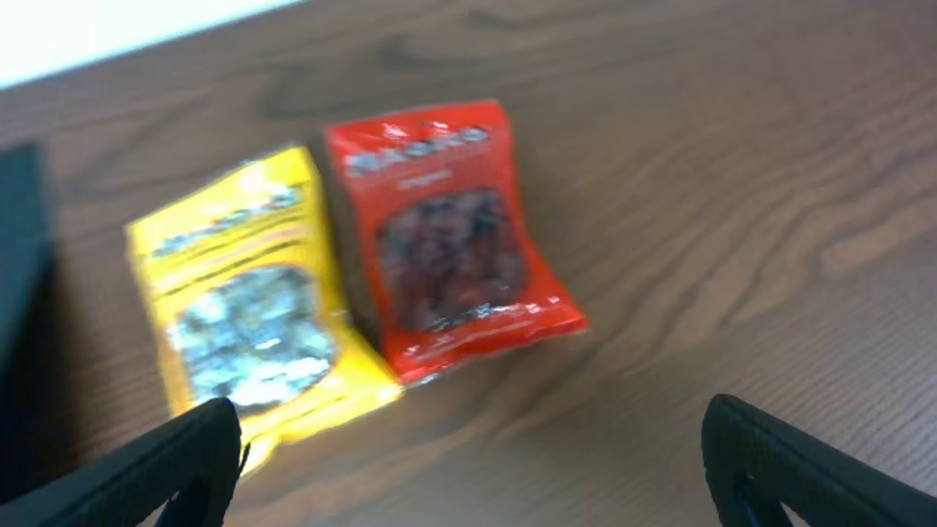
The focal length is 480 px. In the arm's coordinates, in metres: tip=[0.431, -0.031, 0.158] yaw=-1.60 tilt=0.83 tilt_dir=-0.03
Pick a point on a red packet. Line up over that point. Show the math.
Red packet: at (473, 300)
Where the gripper would land: (463, 453)
Offset right in the image ≈ 0.005 m
Offset up in the image ≈ 0.075 m
Image right, in the arm's axes = (cos(yaw), sin(yaw)) = (cos(-1.60), sin(-1.60)) = (-0.029, -1.000)
Image up, in the arm's axes = (-sin(yaw), cos(yaw)) = (1.000, -0.029)
Move = offset right * image right + offset up * image up = 0.005 * (-0.029, -1.000) + 0.075 * (1.000, -0.029) = (0.075, -0.007) m
Target = tip + move = (0.431, -0.031) + (0.075, -0.007) = (0.506, -0.038) m
Length of the move = sqrt(0.075^2 + (-0.007)^2) = 0.075 m
Lined up before moving (within 0.02 m)? 0.075 >= 0.02, so no
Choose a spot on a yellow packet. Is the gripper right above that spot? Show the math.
Yellow packet: at (232, 258)
Where the gripper would land: (463, 453)
Offset right in the image ≈ -0.127 m
Offset up in the image ≈ 0.097 m
Image right, in the arm's axes = (cos(yaw), sin(yaw)) = (cos(-1.60), sin(-1.60)) = (-0.029, -1.000)
Image up, in the arm's axes = (-sin(yaw), cos(yaw)) = (1.000, -0.029)
Move = offset right * image right + offset up * image up = -0.127 * (-0.029, -1.000) + 0.097 * (1.000, -0.029) = (0.101, 0.124) m
Target = tip + move = (0.431, -0.031) + (0.101, 0.124) = (0.532, 0.093) m
Length of the move = sqrt(0.101^2 + 0.124^2) = 0.160 m
Lined up (within 0.02 m)? 0.160 >= 0.02, so no
